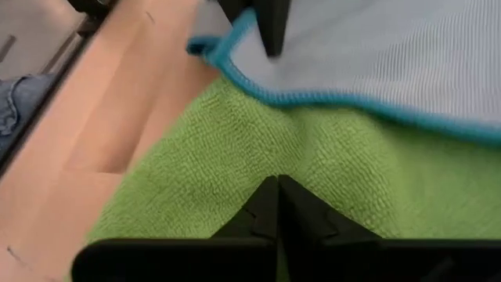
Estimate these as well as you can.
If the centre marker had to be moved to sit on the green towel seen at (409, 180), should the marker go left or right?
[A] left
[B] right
B
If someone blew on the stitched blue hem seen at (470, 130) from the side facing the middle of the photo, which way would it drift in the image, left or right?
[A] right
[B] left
A
